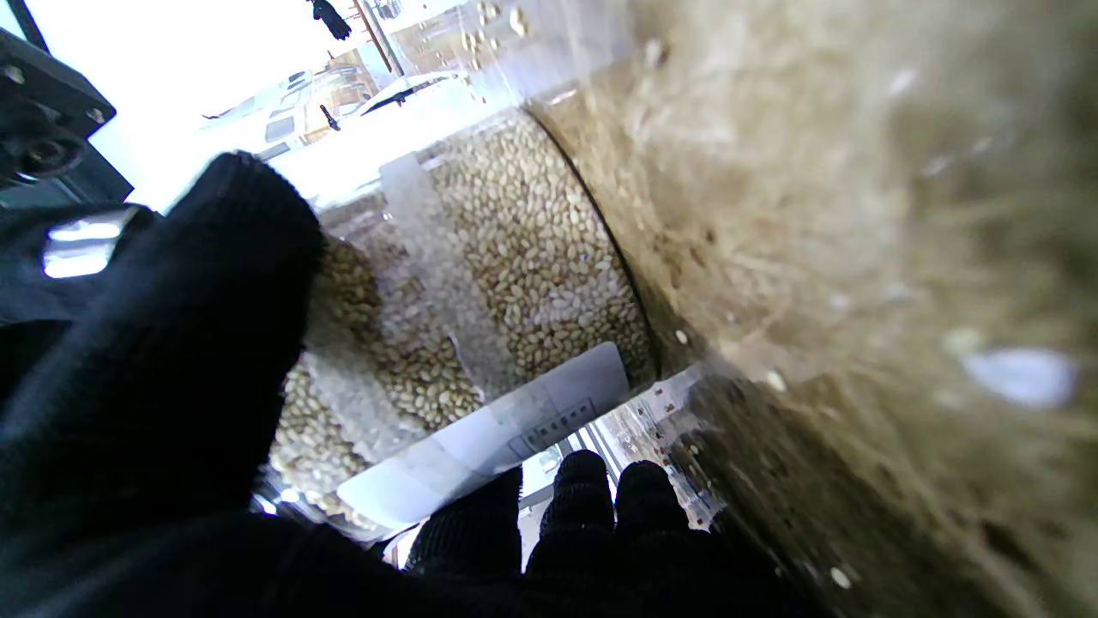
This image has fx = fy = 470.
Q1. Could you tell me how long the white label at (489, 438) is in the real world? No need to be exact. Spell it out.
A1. Six centimetres.

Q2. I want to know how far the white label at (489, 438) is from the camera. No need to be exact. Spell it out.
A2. Nine centimetres.

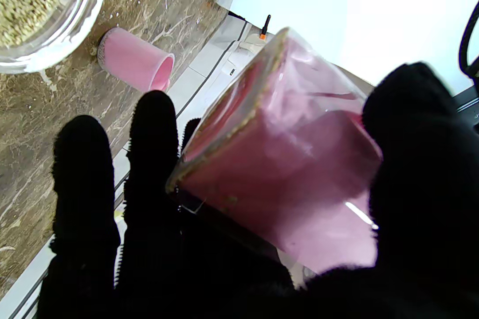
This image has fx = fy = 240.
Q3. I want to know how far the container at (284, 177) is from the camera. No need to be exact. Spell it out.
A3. Seven centimetres.

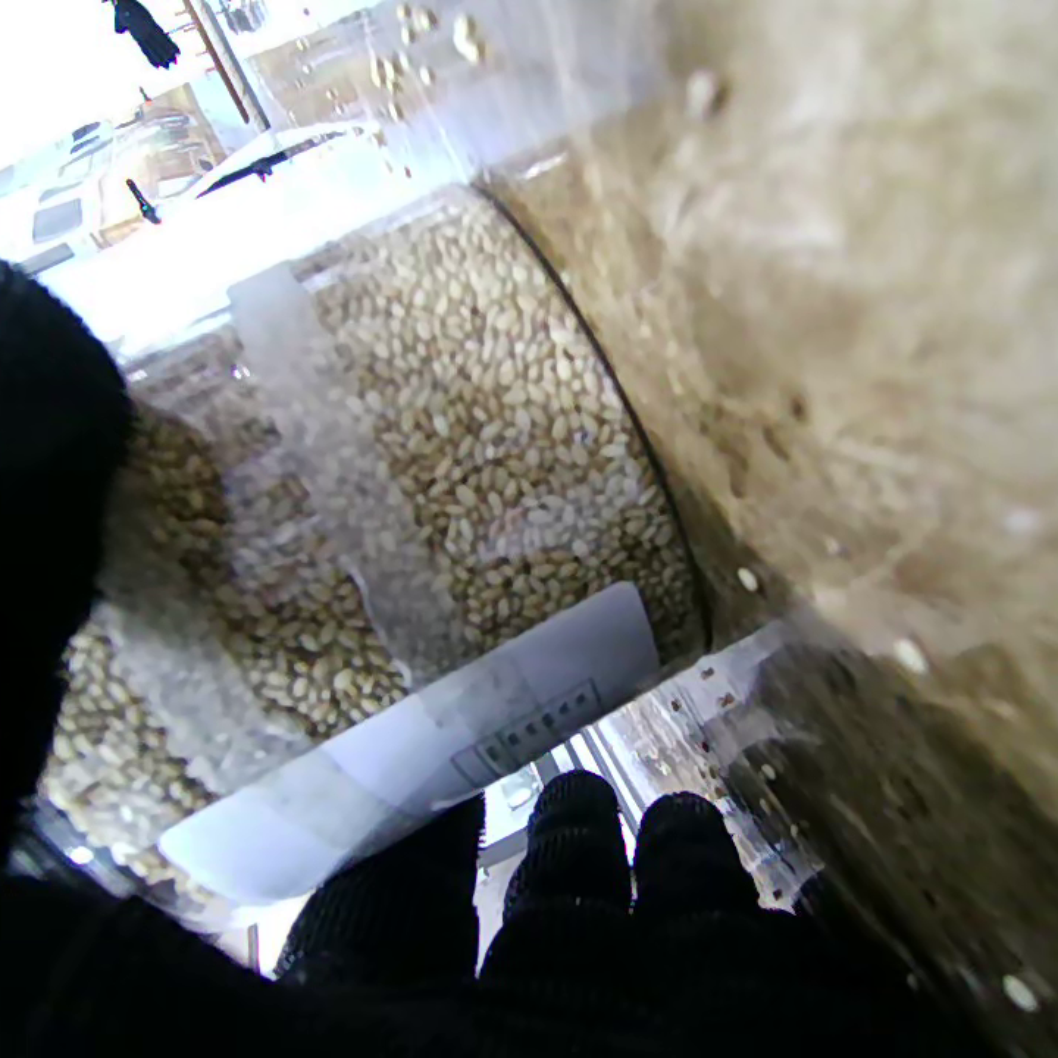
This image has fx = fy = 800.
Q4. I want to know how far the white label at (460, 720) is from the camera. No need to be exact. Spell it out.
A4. Nine centimetres.

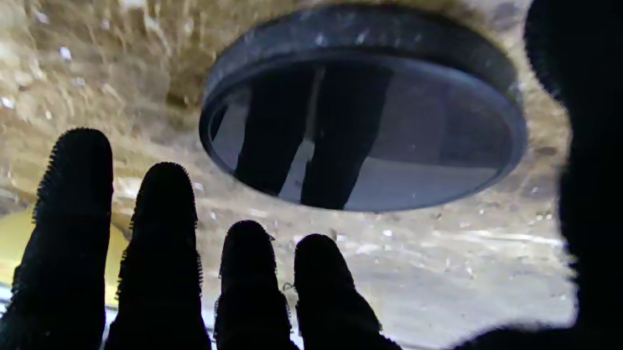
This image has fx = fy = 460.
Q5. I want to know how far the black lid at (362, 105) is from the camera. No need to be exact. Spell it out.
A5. Eleven centimetres.

